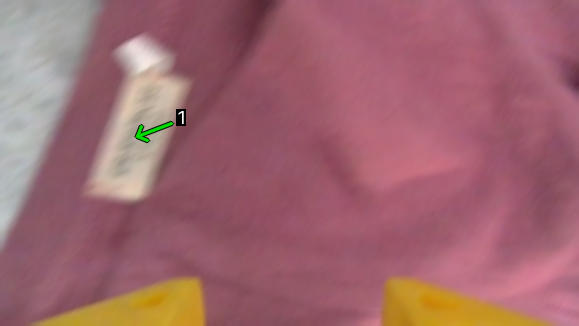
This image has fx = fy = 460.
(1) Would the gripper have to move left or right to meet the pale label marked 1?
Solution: left
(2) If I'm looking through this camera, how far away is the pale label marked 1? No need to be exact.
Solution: 14 centimeters
